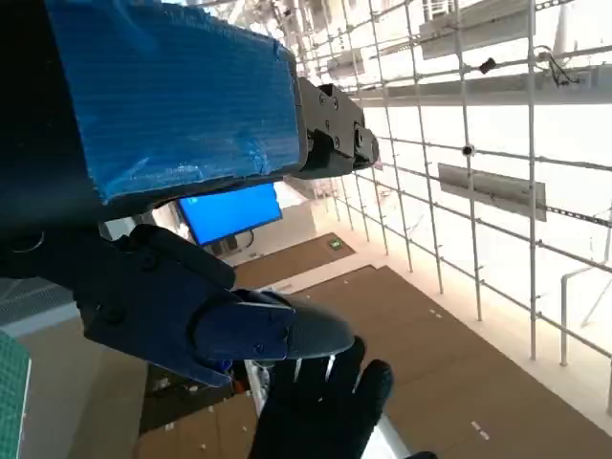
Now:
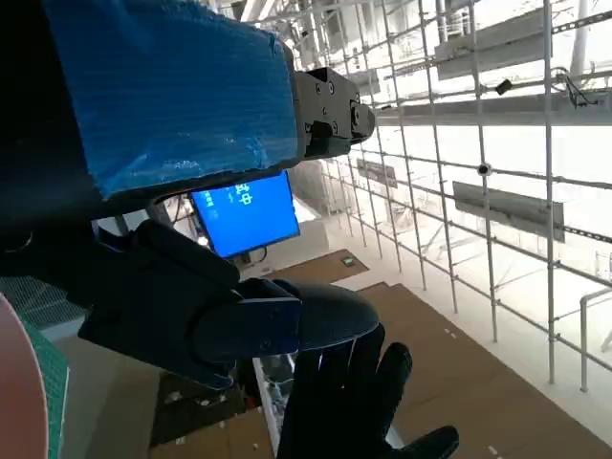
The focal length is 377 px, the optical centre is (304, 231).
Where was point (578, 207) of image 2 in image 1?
[559, 187]
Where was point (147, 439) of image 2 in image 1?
[137, 426]
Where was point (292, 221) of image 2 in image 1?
[273, 206]
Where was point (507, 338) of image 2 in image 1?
[490, 317]
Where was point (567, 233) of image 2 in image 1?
[549, 213]
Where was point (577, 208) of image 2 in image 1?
[558, 188]
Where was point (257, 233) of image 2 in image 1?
[238, 218]
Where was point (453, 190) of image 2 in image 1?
[438, 172]
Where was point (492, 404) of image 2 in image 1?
[476, 381]
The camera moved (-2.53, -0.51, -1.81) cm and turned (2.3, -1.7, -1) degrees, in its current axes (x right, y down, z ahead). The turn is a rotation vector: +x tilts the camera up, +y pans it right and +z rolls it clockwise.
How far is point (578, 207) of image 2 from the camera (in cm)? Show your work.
In image 1: (559, 187)
Lens distortion: small
With the camera's turn undone = (559, 187) rotated by (-2.3, 1.7, 1) degrees = (575, 206)
Disparity in x = 575 - 578 = -3 px, too small to triangulate
Depth by eye ≈ 231.0 cm
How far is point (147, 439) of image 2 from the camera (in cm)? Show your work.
In image 1: (137, 426)
Lens distortion: small
With the camera's turn undone = (137, 426) rotated by (-2.3, 1.7, 1) degrees = (143, 440)
Disparity in x = 143 - 147 = -4 px, too small to triangulate
Depth by eye ≈ 248.0 cm
